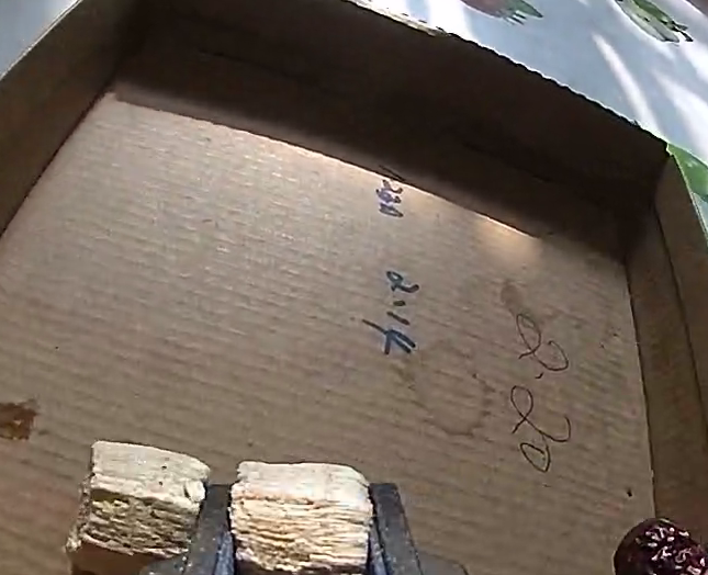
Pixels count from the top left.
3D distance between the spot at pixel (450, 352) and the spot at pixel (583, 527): 59mm
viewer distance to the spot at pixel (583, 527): 161mm
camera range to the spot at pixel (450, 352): 180mm
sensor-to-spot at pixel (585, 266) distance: 228mm
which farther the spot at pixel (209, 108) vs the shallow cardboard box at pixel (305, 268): the spot at pixel (209, 108)
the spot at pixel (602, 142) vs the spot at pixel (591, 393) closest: the spot at pixel (591, 393)
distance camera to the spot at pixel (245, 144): 205mm
